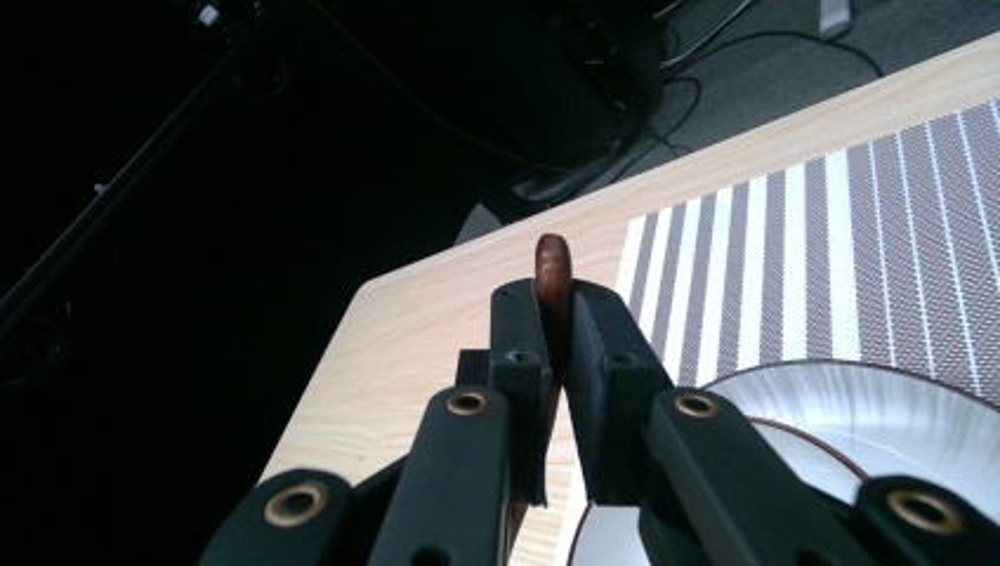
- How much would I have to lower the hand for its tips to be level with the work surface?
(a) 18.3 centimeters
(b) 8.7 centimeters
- a
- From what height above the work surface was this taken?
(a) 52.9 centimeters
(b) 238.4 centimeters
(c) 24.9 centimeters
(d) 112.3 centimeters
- c
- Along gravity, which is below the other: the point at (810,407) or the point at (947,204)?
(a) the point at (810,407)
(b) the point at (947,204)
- b
